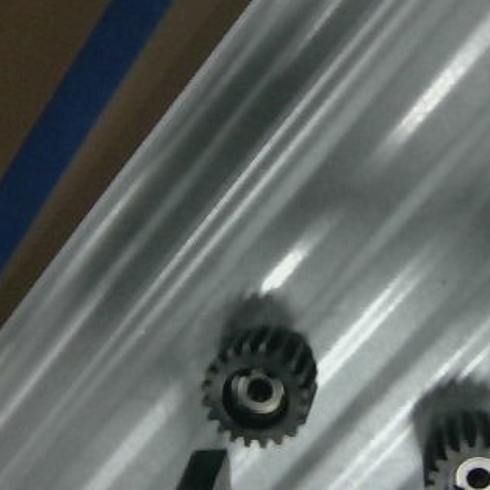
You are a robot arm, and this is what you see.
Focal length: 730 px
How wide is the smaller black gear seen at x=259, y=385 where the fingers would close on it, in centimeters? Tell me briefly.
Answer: Probably around 2 centimetres.
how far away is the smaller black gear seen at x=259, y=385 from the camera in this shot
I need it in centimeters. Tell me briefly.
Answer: About 15 centimetres from the camera.
